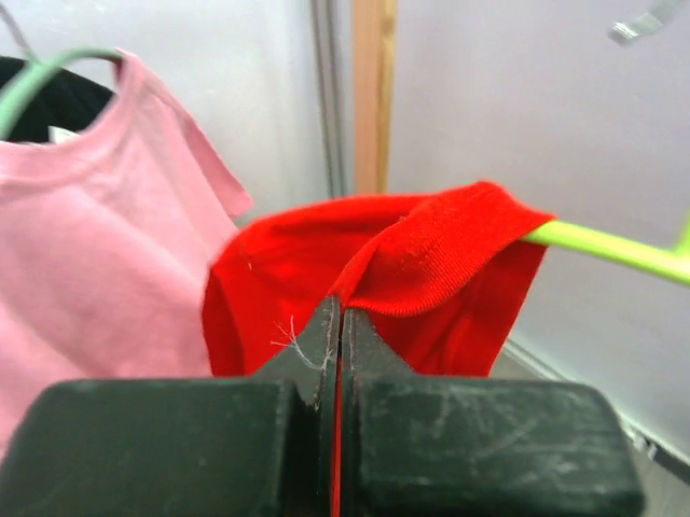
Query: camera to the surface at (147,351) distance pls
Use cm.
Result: Looks like 30.2 cm.
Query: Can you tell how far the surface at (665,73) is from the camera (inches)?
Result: Approximately 14.7 in.
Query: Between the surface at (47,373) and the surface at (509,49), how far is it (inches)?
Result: I get 20.1 in.
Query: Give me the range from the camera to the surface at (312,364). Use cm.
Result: Roughly 8.7 cm.
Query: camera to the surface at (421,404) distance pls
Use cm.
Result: I'd say 3.3 cm.
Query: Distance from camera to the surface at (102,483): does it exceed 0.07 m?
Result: No.
